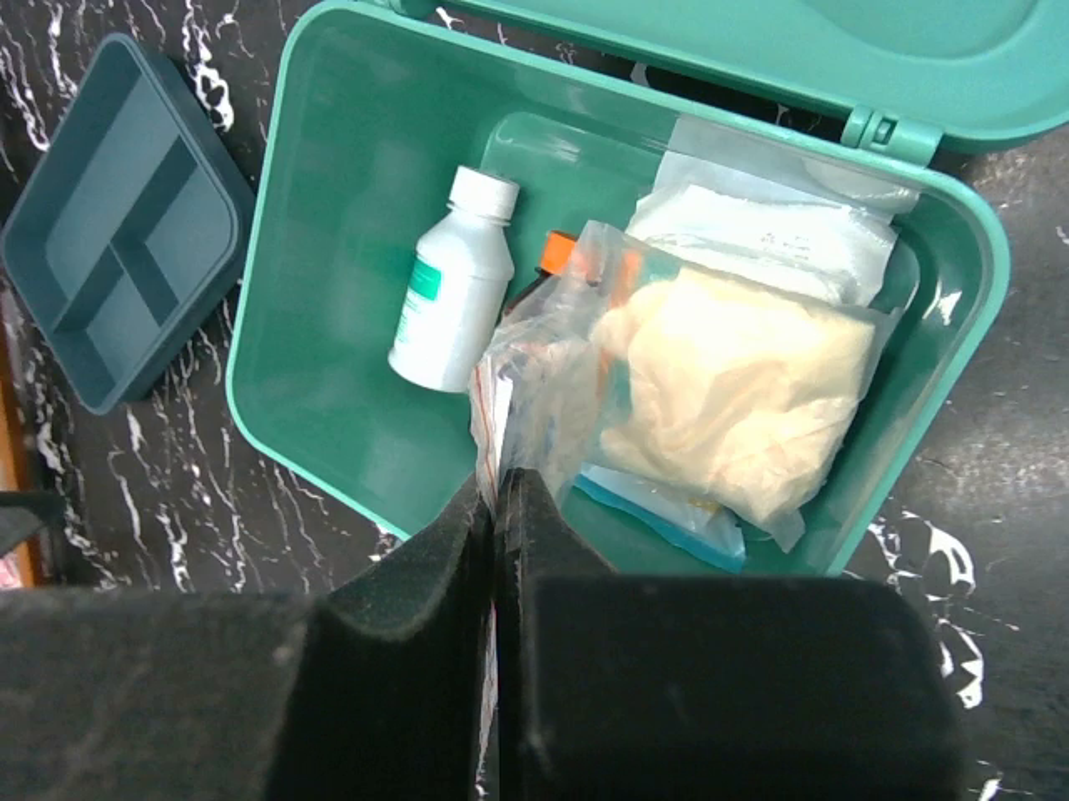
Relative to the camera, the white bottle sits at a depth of 28.6 centimetres.
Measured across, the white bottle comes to 4.2 centimetres.
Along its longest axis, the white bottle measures 9.8 centimetres.
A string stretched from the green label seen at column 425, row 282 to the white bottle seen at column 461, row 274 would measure 1.9 centimetres.
